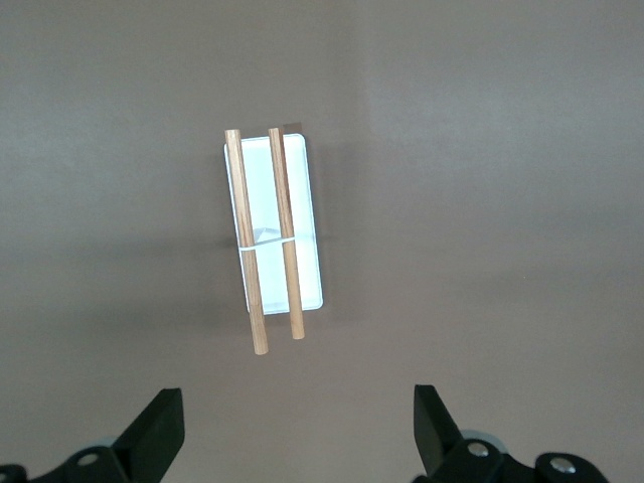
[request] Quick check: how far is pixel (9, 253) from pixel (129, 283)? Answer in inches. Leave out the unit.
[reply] 6.3
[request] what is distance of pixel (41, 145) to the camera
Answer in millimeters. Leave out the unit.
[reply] 499
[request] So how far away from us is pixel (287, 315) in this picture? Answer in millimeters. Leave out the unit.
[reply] 556
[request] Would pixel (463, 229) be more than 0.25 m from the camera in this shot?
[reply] yes
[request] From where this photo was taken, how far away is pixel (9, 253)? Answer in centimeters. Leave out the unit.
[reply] 52.1
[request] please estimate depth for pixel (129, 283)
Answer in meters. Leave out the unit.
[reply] 0.537
